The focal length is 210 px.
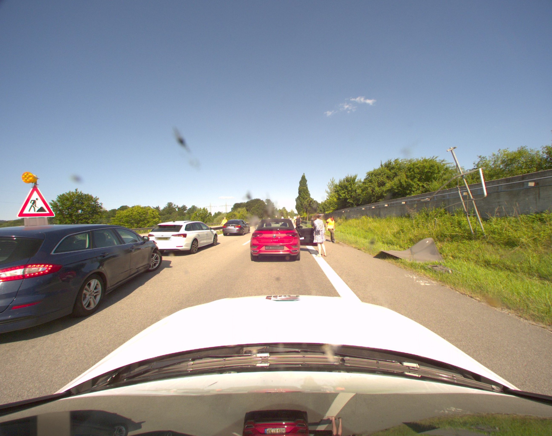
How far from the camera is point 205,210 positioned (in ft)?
243

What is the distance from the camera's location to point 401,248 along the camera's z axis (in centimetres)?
1030

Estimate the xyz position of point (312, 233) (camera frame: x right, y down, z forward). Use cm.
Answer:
(133, 67, 831)

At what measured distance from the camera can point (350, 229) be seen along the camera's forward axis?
20948 mm

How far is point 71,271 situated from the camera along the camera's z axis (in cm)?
298

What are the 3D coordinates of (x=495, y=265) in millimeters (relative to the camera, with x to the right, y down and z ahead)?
(6336, 1412, 6076)

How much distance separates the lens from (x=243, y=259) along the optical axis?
25.2ft

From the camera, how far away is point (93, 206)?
32288 mm

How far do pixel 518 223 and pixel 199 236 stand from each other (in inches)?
474

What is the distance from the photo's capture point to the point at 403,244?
420 inches

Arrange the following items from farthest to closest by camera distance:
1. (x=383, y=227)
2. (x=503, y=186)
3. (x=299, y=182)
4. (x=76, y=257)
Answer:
(x=299, y=182)
(x=383, y=227)
(x=503, y=186)
(x=76, y=257)

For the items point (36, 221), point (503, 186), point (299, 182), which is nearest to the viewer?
point (36, 221)

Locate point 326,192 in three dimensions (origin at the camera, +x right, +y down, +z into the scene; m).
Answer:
(9.83, -5.15, 43.83)

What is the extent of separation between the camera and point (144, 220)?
142 feet

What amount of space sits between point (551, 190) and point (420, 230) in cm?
477

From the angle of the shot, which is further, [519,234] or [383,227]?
[383,227]

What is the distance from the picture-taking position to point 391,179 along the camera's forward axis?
20396 mm

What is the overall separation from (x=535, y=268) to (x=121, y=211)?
5184cm

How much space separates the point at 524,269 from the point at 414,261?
2.42m

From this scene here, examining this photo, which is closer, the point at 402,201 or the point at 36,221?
the point at 36,221

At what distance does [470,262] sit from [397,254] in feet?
6.82

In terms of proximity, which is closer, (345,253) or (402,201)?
(345,253)

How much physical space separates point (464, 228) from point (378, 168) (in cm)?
1396
